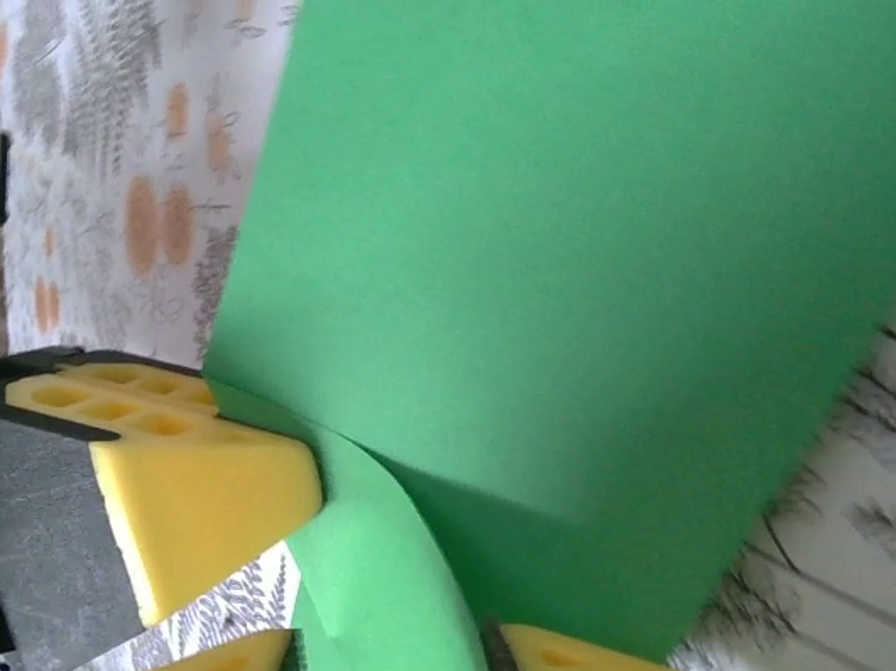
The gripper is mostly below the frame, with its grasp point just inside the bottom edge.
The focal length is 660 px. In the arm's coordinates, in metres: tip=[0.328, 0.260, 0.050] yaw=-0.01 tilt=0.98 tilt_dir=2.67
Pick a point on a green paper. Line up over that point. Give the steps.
Green paper: at (575, 254)
Where the gripper would land: (511, 616)
Offset right in the picture ≈ 0.011 m
Offset up in the picture ≈ 0.057 m
Picture right, in the arm's axes = (cos(yaw), sin(yaw)) = (cos(-0.01), sin(-0.01)) = (1.000, -0.010)
Picture up, in the arm's axes = (-sin(yaw), cos(yaw)) = (0.010, 1.000)
Move = offset right × picture right + offset up × picture up = 0.011 × (1.000, -0.010) + 0.057 × (0.010, 1.000) = (0.012, 0.057) m
Target = tip + move = (0.328, 0.260) + (0.012, 0.057) = (0.340, 0.317) m
Length of the move = √(0.012² + 0.057²) = 0.058 m
Already lined up (within 0.02 m)? 0.058 ≥ 0.02, so no
